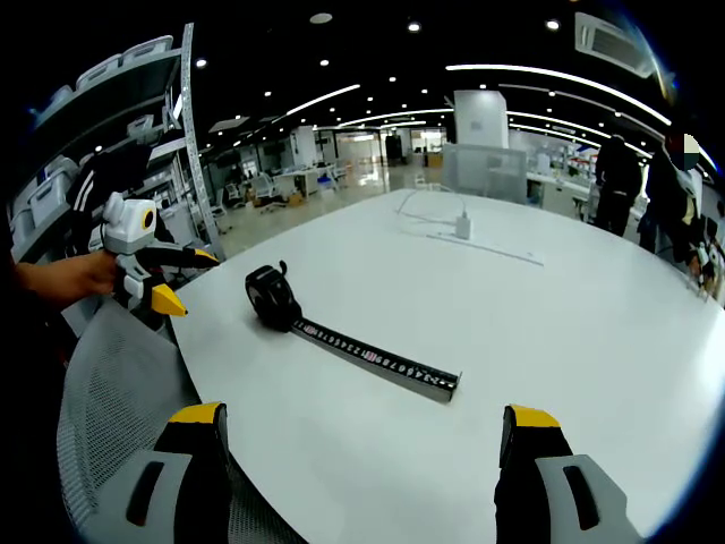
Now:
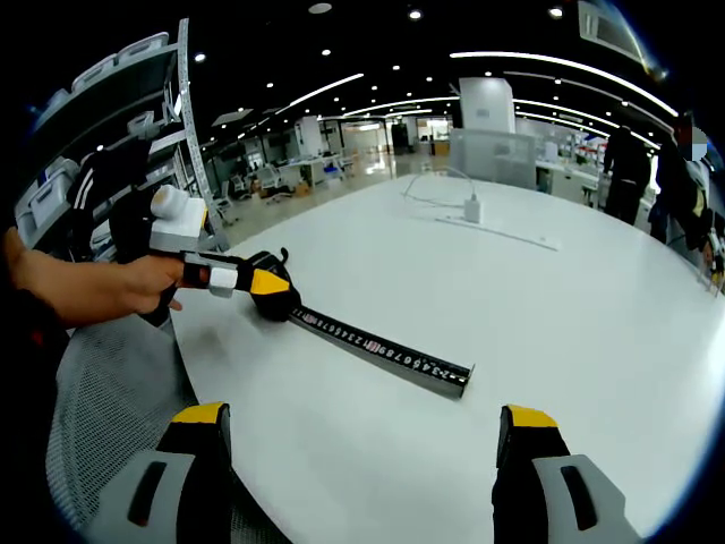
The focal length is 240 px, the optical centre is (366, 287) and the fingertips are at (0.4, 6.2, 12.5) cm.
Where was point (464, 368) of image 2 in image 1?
[452, 375]
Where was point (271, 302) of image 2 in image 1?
[274, 313]
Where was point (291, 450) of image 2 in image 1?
[293, 450]
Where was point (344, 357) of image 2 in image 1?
[343, 366]
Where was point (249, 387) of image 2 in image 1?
[251, 391]
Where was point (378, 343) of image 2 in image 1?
[375, 353]
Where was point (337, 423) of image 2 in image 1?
[336, 425]
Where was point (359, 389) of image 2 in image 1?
[357, 394]
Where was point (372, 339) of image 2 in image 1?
[369, 349]
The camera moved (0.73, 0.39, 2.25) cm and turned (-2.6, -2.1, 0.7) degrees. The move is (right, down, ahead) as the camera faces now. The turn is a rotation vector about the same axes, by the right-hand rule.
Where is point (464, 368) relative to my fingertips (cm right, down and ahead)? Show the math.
Match in image 1: (452, 375)
Lens distortion: small
Without the rotation = (452, 375) rotated by (2.6, 2.1, -0.7) degrees = (462, 363)
Parallax in y = 363 - 368 = -5 px, too small to triangulate
Depth by eye ~ 19.9 cm
Right of the camera ~ 8.9 cm
Down from the camera ~ 7.4 cm
From the fingertips = (right, down, depth) - fingertips = (8.9, 7.4, 19.9) - (0.4, 6.2, 12.5) = (8.5, 1.2, 7.4) cm
Is that point where the fingertips would close? no
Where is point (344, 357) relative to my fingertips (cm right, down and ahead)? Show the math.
Match in image 1: (343, 366)
Lens distortion: small
Without the rotation = (343, 366) rotated by (2.6, 2.1, -0.7) degrees = (353, 354)
Parallax in x = 353 - 344 = 9 px, too small to triangulate
Depth by eye ~ 25.0 cm
Right of the camera ~ -2.3 cm
Down from the camera ~ 7.5 cm
From the fingertips = (right, down, depth) - fingertips = (-2.3, 7.5, 25.0) - (0.4, 6.2, 12.5) = (-2.7, 1.3, 12.5) cm
Is that point where the fingertips would close? no
